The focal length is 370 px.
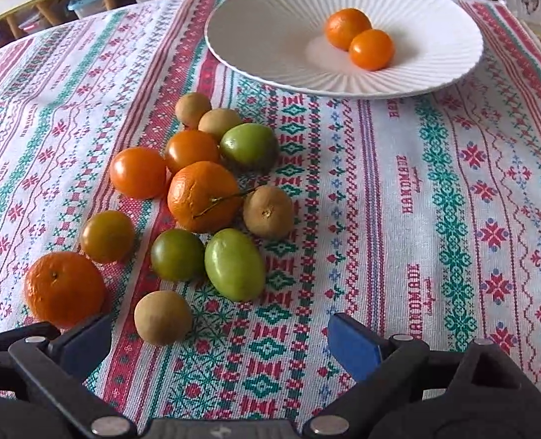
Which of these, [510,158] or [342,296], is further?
[510,158]

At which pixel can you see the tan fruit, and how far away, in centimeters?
[163, 317], 15.8 centimeters

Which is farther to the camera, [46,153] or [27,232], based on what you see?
[46,153]

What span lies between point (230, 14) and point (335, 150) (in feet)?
0.508

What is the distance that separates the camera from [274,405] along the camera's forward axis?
14.8cm

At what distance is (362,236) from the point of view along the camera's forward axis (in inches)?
7.50

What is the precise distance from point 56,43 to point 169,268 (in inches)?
15.42

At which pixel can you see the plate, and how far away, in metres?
(262, 39), 0.272 metres

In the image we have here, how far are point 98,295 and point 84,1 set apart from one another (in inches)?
52.05

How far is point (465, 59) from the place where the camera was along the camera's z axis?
210 mm

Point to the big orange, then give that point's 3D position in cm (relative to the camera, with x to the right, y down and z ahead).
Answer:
[65,290], at (-9.8, 3.4, 15.7)

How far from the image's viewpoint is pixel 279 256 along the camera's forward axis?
0.621ft

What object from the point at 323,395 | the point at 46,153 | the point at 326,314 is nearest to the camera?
the point at 323,395

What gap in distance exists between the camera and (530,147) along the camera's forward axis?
0.204 meters

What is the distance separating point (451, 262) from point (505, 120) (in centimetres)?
13.4

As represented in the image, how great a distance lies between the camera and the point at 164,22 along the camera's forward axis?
1.105ft

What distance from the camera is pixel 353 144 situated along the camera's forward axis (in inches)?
8.91

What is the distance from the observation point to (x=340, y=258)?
185 mm

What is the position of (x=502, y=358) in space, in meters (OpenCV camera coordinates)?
(0.060, 0.033, 0.075)

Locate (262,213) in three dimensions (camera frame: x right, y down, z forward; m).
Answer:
(-0.004, -0.003, 0.182)
